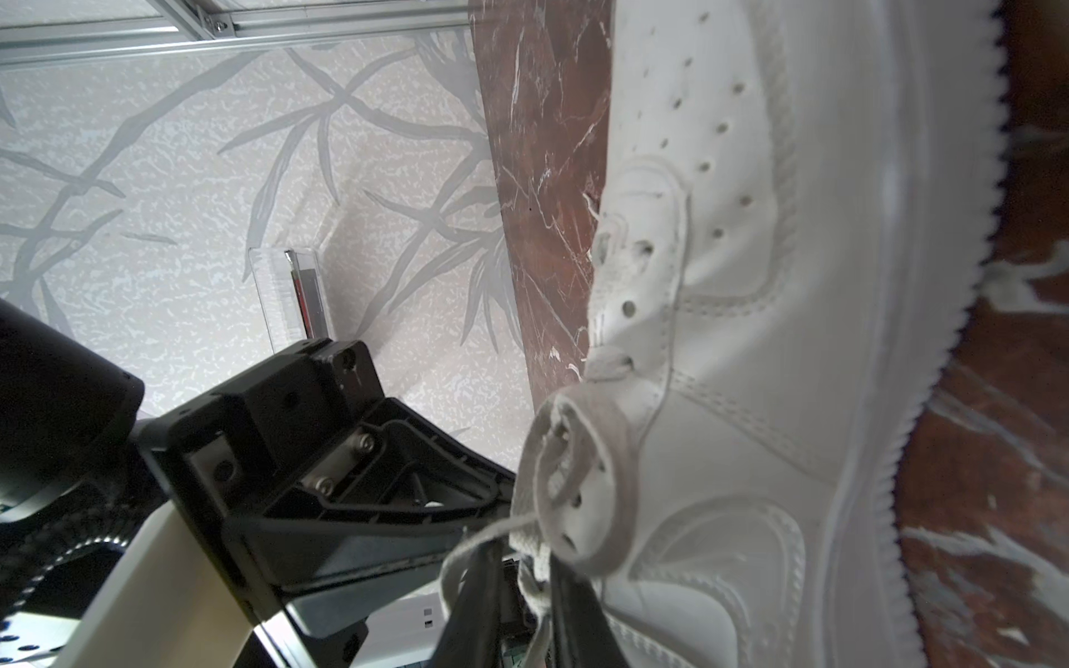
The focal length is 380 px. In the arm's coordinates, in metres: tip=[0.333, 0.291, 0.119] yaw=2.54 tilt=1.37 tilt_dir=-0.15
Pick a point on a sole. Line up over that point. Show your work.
Sole: at (944, 59)
Spot straight below the gripper: (875, 449)
Gap right in the picture: about -0.040 m (measured parallel to the ground, though from here the point appears right of the landing spot)
Gap up in the picture: about 0.082 m
Picture right, in the arm's axes = (cos(yaw), sin(yaw)) = (cos(2.54), sin(2.54)) = (-0.824, 0.566)
Picture up, in the arm's axes = (-sin(yaw), cos(yaw)) = (-0.566, -0.824)
Move = gap right * picture right + gap up * picture up = -0.040 * (-0.824, 0.566) + 0.082 * (-0.566, -0.824) = (-0.013, -0.090) m
Target = tip + move = (0.333, 0.291) + (-0.013, -0.090) = (0.320, 0.201) m
Length of the move = sqrt((-0.013)^2 + (-0.090)^2) = 0.091 m
Lined up already (within 0.02 m)? 0.091 >= 0.02, so no
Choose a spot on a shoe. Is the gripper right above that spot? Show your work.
Shoe: at (799, 198)
Spot straight below the gripper: (875, 449)
Gap right in the picture: about -0.030 m
Gap up in the picture: about 0.065 m
Picture right, in the arm's axes = (cos(yaw), sin(yaw)) = (cos(2.54), sin(2.54)) = (-0.824, 0.566)
Picture up, in the arm's axes = (-sin(yaw), cos(yaw)) = (-0.566, -0.824)
Move = gap right * picture right + gap up * picture up = -0.030 * (-0.824, 0.566) + 0.065 * (-0.566, -0.824) = (-0.012, -0.071) m
Target = tip + move = (0.333, 0.291) + (-0.012, -0.071) = (0.321, 0.220) m
Length of the move = sqrt((-0.012)^2 + (-0.071)^2) = 0.072 m
Lined up (within 0.02 m)? 0.072 >= 0.02, so no
